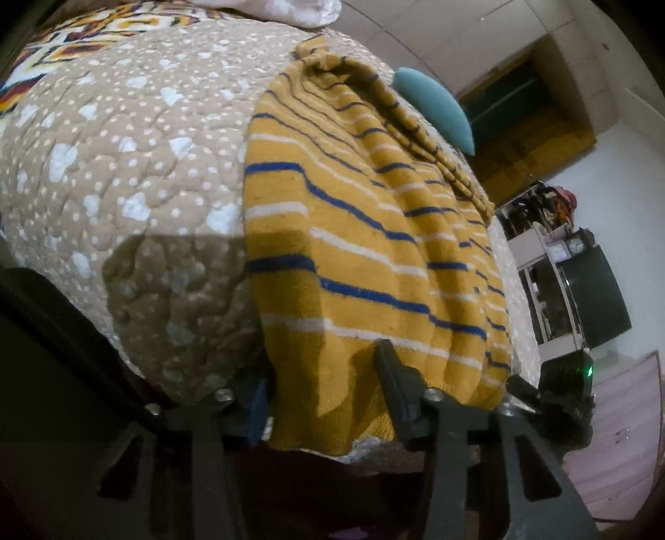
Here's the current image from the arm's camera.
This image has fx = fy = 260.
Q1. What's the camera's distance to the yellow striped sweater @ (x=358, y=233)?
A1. 12.5 centimeters.

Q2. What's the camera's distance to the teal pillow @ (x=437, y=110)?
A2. 70.6 centimeters.

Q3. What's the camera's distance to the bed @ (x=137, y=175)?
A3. 7.6 centimeters.

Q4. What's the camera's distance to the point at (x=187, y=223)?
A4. 8.7 centimeters.

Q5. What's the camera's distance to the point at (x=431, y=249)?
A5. 16.2 centimeters.

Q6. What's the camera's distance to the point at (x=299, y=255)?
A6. 9.3 centimeters.

